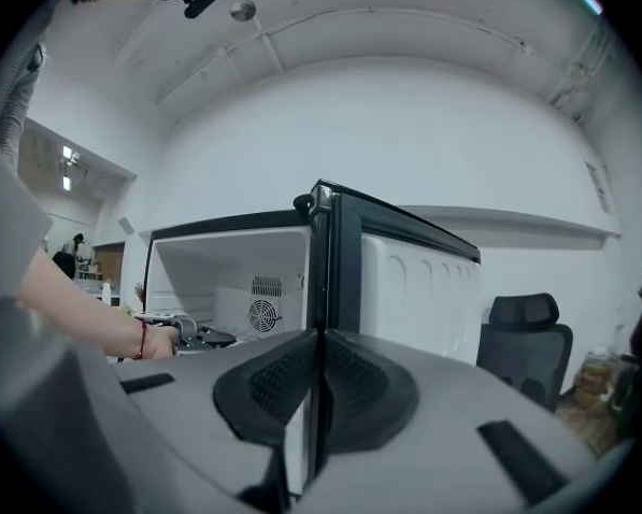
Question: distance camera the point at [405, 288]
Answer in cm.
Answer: Depth: 17.0 cm.

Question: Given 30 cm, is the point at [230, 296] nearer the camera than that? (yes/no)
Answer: No.

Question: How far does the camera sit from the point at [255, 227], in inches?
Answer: It's about 7.6 in away.

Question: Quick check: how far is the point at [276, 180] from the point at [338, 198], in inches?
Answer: Around 33.2 in.

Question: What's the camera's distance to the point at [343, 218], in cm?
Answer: Looks like 12.2 cm.

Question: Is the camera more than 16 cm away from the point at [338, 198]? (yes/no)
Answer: No.

